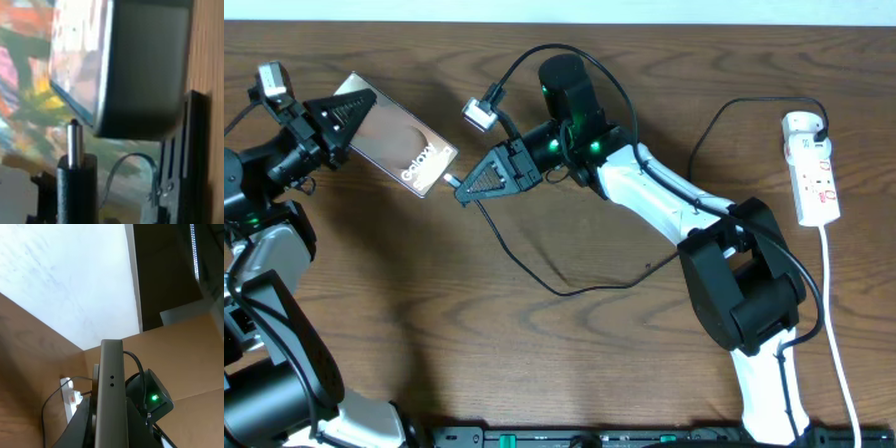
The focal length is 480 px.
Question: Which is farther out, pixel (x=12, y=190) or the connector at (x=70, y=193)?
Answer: That's pixel (x=12, y=190).

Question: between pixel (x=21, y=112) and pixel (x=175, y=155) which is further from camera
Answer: It's pixel (x=21, y=112).

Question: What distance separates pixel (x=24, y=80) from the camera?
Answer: I'd estimate 49.1 in.

